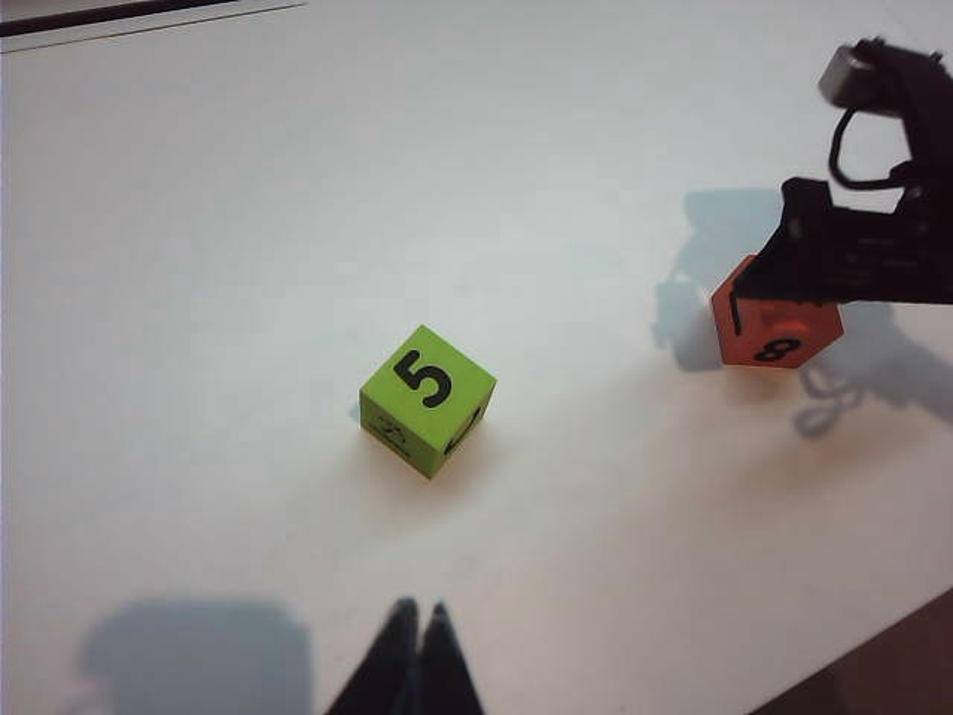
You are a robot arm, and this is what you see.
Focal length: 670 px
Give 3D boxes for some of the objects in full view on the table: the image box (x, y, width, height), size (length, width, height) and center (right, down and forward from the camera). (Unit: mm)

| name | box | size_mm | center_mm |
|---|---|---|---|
| green cube | [359, 326, 137, 152] | [54, 54, 54] | [-27, 29, 366] |

